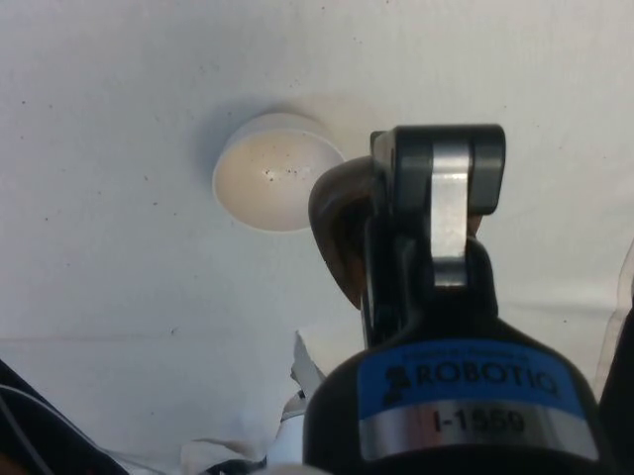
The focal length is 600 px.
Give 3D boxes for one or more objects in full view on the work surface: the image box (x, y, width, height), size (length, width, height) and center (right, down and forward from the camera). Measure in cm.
white bowl: [213, 113, 131, 119], [11.7, 10.4, 5.7], [-3.5, -6.5, 53.1] cm

